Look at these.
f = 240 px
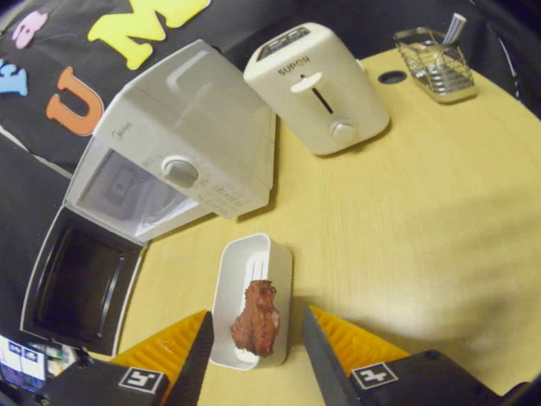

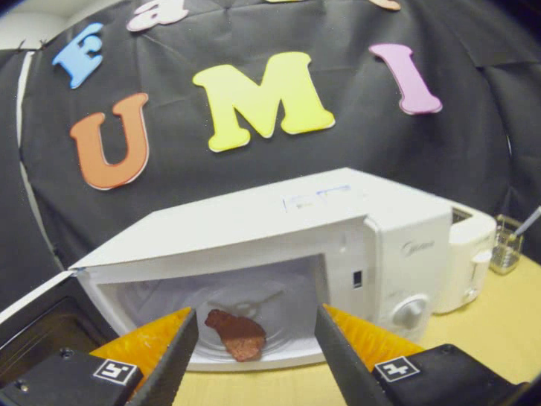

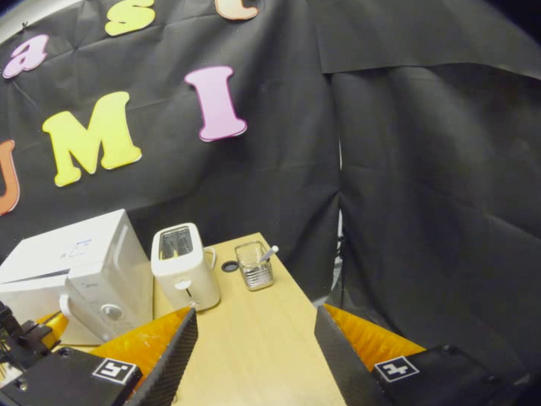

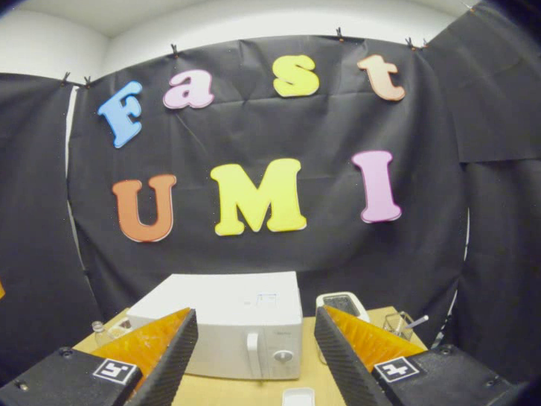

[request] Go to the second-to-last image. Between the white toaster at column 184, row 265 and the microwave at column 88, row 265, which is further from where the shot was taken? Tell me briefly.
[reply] The white toaster, by depth.
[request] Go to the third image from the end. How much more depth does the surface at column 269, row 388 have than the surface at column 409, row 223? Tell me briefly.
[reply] Approximately 2.4 in.
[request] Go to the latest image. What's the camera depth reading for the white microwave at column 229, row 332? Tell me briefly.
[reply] I'd say 16.3 in.
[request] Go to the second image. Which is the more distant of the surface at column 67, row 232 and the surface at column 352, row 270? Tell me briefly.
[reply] The surface at column 67, row 232 is further away.
